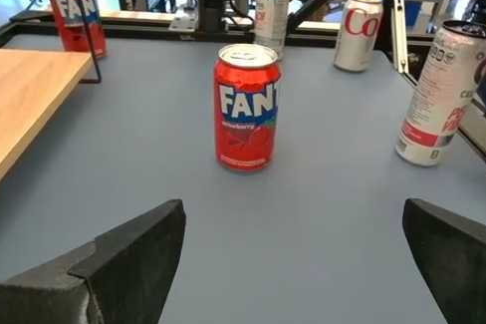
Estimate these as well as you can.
Q1. left/right distance from the fingertips to the red Fanta can seen at x=247, y=108
A1. Left: 1.1in

Q2. how much further does the gripper need to advance to be level with the red Fanta can seen at x=247, y=108
A2. ~8.7in

